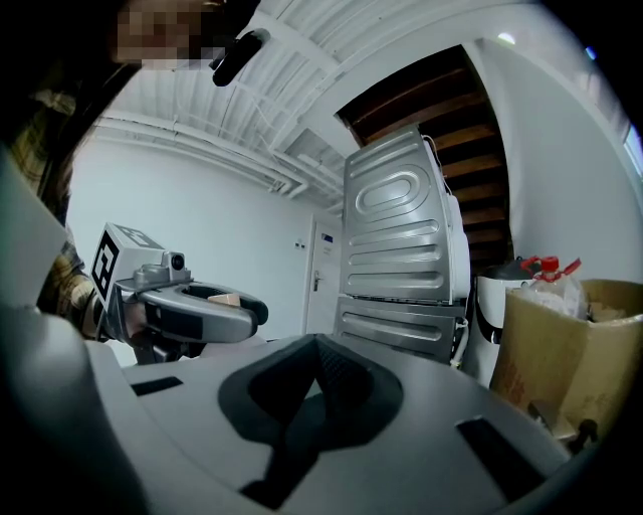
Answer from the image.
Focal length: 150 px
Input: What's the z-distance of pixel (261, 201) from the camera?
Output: about 6.4 feet
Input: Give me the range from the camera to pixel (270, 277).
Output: about 6.4 feet
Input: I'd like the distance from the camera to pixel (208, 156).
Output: about 4.6 feet
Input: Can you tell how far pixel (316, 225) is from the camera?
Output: about 8.3 feet
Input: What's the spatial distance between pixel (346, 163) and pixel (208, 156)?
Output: about 5.9 feet
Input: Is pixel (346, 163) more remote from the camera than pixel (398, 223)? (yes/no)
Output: yes
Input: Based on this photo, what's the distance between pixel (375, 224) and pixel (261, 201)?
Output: about 6.0 feet
